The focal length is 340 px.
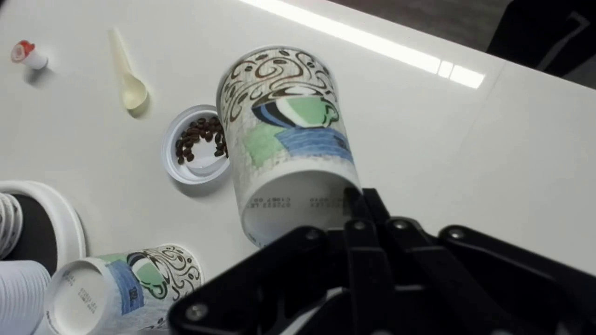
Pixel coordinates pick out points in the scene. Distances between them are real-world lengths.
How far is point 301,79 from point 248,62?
42 millimetres

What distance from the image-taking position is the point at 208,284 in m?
0.097

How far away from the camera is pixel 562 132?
0.308 metres

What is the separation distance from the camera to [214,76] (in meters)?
0.419

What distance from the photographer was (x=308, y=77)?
203 mm

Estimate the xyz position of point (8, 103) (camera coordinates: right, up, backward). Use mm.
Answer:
(-429, 97, -503)

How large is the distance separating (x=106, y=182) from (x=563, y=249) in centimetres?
48.2

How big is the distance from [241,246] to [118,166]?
19.7 centimetres

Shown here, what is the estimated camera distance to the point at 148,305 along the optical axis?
28.5cm

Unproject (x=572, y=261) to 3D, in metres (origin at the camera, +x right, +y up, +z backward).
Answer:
(0.226, -0.076, -0.283)

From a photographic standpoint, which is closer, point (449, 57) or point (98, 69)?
point (449, 57)

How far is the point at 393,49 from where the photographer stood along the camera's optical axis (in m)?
0.367

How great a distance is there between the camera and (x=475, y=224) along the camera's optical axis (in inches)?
12.12

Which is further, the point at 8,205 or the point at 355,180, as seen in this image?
the point at 8,205

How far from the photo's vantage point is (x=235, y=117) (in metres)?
0.191

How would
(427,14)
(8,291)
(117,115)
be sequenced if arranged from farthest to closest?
(427,14)
(117,115)
(8,291)

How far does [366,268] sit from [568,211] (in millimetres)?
288
